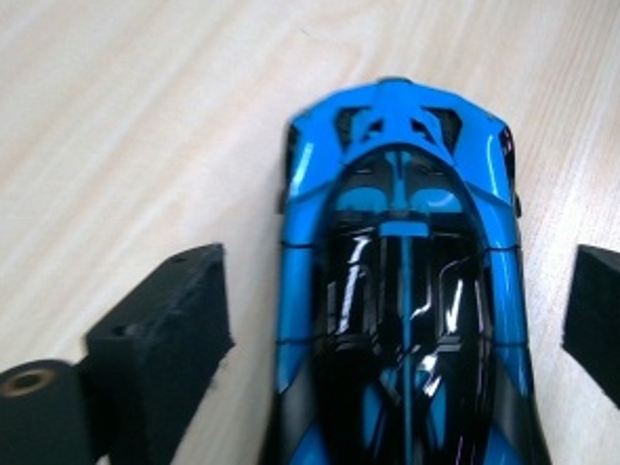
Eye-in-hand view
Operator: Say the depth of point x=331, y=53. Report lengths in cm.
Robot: The depth is 17.5 cm.
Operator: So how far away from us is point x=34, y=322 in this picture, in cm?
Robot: Approximately 14.7 cm.
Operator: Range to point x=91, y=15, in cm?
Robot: The camera is 19.5 cm from point x=91, y=15.
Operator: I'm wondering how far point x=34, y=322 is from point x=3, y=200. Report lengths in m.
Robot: 0.047 m
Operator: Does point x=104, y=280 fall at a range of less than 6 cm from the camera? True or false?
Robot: false
